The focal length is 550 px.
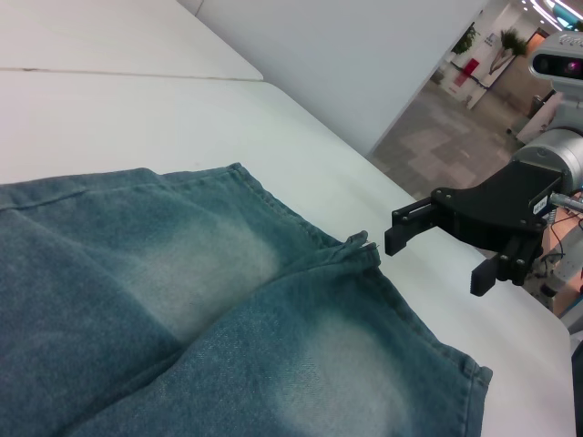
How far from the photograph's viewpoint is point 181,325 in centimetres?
32.6

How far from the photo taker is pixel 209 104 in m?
0.676

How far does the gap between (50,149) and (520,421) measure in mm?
448

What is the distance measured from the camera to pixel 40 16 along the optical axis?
600mm

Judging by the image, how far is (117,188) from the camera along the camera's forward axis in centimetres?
39.6

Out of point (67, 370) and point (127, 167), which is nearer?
point (67, 370)

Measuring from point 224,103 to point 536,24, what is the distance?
518.8 centimetres

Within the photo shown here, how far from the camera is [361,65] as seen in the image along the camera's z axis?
858 millimetres

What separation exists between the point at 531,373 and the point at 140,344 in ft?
1.465

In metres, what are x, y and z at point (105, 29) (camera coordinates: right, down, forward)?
(-0.217, -0.232, 0.677)

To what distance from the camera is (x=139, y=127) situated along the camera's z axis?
52.5 centimetres

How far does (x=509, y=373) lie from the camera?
1.805 ft

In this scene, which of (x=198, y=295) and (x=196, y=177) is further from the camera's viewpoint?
(x=196, y=177)

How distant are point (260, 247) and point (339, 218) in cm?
18.8

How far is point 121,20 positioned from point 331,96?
33.3 cm

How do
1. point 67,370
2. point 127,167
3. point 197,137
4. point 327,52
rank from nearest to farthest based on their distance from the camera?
point 67,370, point 127,167, point 197,137, point 327,52

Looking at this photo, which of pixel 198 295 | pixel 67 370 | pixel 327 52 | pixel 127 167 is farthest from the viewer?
pixel 327 52

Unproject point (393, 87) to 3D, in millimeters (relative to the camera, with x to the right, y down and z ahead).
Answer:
(165, -203, 849)

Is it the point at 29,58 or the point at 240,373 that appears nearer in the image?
the point at 240,373

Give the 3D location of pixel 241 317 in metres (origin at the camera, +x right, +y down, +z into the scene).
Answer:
(-0.025, 0.056, 0.324)

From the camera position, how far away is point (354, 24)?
2.779 feet

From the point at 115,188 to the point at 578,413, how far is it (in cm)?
52.4

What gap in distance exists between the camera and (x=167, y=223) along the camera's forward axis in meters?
0.398
